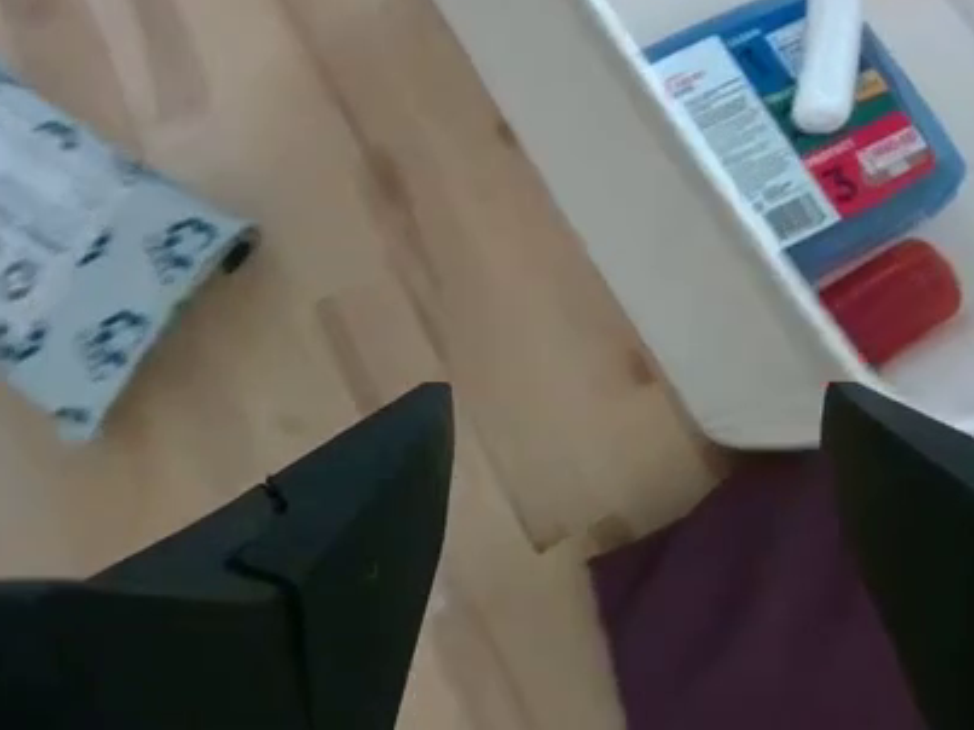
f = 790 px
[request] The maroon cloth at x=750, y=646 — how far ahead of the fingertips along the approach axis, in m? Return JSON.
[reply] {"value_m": 0.130}
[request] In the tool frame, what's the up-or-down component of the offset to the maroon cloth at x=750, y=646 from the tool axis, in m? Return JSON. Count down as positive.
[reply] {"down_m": 0.167}
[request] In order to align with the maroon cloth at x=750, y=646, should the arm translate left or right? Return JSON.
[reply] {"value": "right"}
